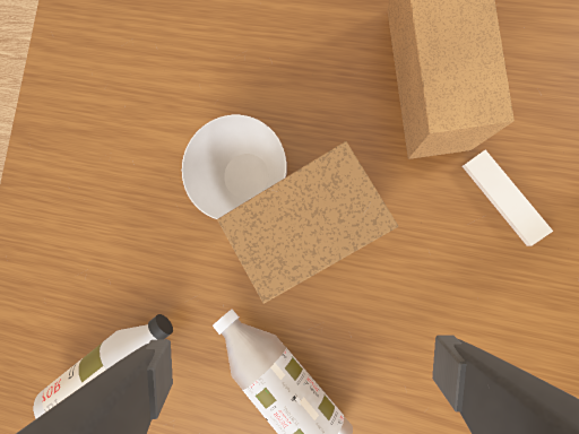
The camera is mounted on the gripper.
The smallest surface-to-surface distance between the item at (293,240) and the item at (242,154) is 1.4 cm.
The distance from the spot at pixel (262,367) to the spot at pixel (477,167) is 34.2 cm.
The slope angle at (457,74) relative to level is 0 deg.
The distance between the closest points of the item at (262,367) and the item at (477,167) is 29.4 cm.
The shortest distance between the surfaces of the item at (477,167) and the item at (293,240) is 13.4 cm.
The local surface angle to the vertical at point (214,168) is 41 deg.
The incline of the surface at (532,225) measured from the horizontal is 0 deg.
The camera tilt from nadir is 9 deg.
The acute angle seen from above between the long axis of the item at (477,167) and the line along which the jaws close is 54 deg.
